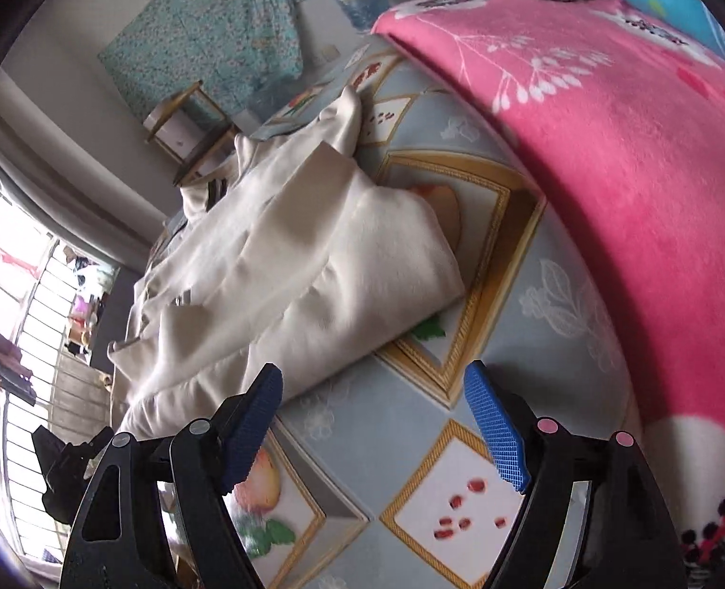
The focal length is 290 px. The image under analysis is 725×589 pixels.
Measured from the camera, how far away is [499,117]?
0.622 feet

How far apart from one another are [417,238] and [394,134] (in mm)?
133

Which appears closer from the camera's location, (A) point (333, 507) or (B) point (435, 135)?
(A) point (333, 507)

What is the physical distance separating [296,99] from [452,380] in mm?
593

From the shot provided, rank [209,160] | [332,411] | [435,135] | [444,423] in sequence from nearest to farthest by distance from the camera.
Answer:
[444,423]
[332,411]
[435,135]
[209,160]

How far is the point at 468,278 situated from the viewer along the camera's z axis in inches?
5.48

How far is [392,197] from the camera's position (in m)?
0.151

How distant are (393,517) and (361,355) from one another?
86 millimetres

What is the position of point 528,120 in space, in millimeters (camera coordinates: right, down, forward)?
(124, -132, 167)

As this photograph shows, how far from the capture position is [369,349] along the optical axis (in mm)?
148

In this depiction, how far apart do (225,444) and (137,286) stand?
1.704 ft

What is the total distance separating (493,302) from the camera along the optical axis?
128 millimetres

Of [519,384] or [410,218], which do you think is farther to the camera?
[410,218]

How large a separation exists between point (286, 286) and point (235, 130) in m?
1.304

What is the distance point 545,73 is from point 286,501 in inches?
14.38

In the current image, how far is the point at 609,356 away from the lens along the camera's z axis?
0.089 metres

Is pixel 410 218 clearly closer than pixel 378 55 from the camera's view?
Yes

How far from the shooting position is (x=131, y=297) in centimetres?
121.2

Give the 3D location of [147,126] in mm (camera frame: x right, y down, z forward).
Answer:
(-1357, -1038, 1230)

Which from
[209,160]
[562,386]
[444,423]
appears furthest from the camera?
[209,160]

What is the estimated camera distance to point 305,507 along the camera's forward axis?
0.131 meters

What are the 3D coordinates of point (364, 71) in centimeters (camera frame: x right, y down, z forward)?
(-0.1, -32.7, 33.9)

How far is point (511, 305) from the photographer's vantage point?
0.123 m
